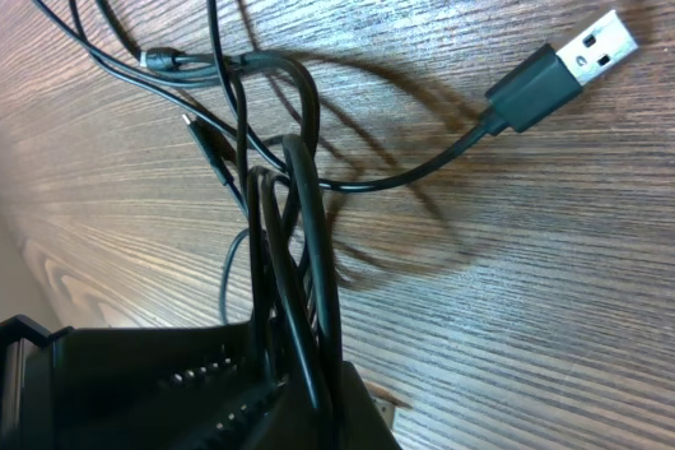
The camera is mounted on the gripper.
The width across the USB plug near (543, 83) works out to 1.4 cm.
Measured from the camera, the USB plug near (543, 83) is 9.8 cm away.
